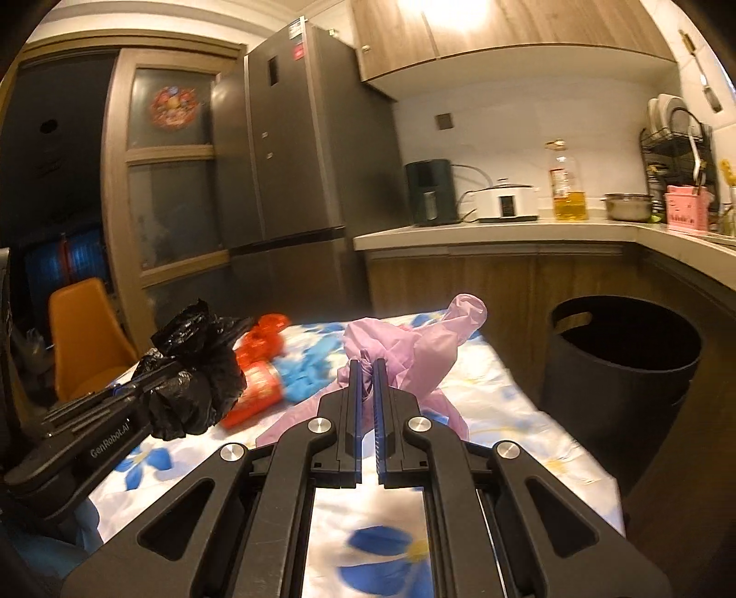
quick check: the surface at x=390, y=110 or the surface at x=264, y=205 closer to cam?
The surface at x=264, y=205.
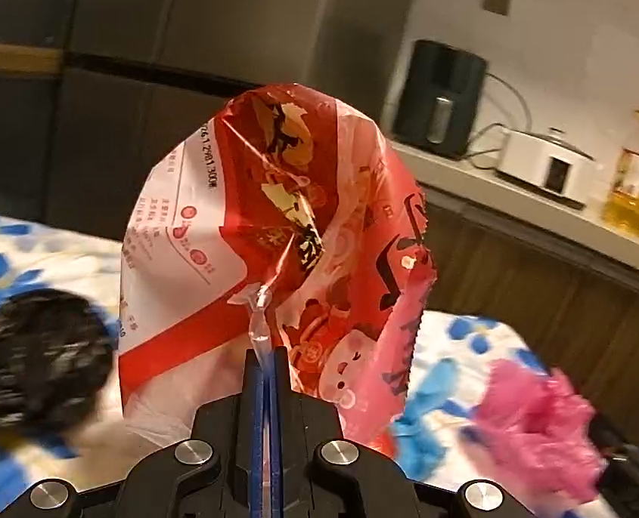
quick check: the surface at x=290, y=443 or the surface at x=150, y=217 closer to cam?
The surface at x=290, y=443.
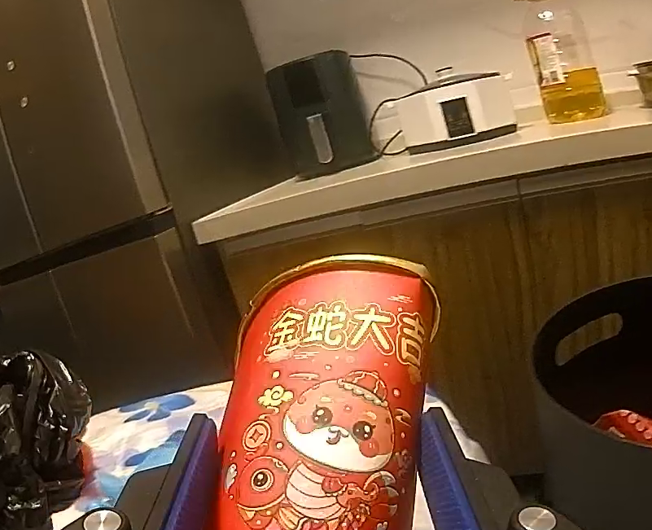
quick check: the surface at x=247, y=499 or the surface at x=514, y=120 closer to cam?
The surface at x=247, y=499.
